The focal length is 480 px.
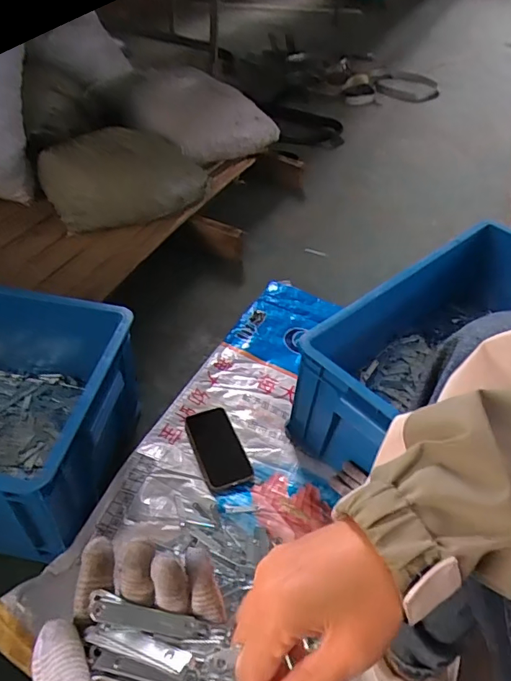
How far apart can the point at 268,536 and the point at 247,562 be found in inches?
1.89

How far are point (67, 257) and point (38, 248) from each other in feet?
0.202

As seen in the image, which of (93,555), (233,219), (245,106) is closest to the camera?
(93,555)

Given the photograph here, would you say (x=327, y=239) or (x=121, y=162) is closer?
(x=121, y=162)

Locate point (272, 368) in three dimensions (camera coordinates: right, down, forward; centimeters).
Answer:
(3.3, 5.3, 92.7)

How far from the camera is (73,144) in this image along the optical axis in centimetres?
113.8

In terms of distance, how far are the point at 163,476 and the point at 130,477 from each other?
0.164ft

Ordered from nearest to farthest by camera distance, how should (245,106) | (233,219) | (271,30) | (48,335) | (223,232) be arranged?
(48,335)
(223,232)
(245,106)
(233,219)
(271,30)

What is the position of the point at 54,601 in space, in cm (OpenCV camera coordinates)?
(-24.6, 32.1, 58.9)

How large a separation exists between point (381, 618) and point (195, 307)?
0.871m

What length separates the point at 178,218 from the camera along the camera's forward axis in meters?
1.123

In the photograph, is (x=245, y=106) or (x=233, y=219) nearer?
(x=245, y=106)

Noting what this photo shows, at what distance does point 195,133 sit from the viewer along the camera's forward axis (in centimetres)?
122.4

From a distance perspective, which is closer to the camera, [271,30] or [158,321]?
[158,321]

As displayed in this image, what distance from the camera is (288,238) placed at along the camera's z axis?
140.7cm

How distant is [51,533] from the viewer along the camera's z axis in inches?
24.21

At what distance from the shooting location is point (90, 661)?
0.239 meters

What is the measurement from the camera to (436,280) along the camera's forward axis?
93.7 centimetres

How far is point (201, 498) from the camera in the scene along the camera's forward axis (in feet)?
2.390

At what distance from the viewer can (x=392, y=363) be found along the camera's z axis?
35.72 inches

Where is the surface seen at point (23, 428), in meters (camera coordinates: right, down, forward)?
(-0.362, 0.138, 0.751)

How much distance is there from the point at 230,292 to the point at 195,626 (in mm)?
906

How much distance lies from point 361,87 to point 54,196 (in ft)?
5.634
